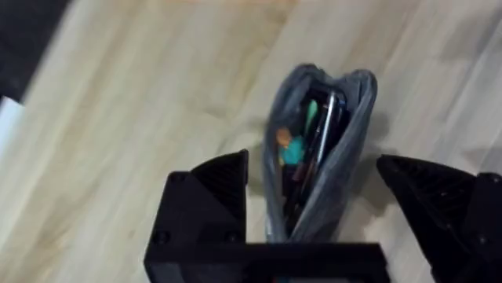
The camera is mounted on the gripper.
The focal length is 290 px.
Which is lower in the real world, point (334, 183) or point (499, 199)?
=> point (334, 183)
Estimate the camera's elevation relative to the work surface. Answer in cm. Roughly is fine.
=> 37 centimetres
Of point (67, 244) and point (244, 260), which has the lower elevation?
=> point (67, 244)
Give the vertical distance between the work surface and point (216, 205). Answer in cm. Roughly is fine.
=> 27 centimetres
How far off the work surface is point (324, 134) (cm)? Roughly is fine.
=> 4 centimetres
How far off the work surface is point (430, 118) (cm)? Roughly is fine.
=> 0 centimetres
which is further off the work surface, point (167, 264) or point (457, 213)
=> point (167, 264)
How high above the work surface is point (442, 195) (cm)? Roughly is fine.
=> 23 centimetres
